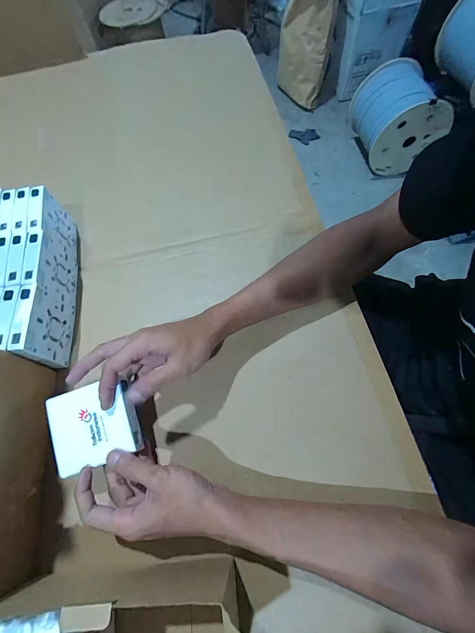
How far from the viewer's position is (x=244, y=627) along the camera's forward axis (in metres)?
0.28

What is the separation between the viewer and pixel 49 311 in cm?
38.2

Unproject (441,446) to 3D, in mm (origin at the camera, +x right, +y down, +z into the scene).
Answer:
(277, 177, 390)

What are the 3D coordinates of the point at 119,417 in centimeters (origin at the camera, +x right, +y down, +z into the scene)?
(-12.8, 11.0, 31.3)

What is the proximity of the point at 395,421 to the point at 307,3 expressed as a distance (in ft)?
6.34

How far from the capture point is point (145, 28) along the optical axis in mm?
1626

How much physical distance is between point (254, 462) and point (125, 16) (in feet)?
7.65

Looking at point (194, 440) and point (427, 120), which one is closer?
point (194, 440)

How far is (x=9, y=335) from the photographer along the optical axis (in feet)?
1.10

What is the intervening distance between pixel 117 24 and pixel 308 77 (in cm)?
111.4

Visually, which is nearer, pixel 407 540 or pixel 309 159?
pixel 407 540

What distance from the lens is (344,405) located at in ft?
1.21

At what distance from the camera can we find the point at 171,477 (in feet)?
0.91

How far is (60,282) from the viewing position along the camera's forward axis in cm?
41.7

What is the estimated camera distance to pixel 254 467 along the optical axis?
34.2 cm

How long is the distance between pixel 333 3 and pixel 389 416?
201.4 centimetres

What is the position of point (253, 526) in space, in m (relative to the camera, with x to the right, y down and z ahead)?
(0.015, 0.193, 0.265)

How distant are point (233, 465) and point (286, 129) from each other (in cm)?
171.8

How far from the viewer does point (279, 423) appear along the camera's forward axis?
1.206ft

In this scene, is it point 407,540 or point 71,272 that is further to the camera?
point 71,272

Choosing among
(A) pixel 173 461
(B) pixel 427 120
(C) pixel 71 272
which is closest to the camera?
(A) pixel 173 461

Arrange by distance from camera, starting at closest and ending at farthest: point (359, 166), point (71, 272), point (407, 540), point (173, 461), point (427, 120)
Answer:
point (407, 540)
point (173, 461)
point (71, 272)
point (427, 120)
point (359, 166)

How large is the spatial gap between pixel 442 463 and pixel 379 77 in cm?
160.6
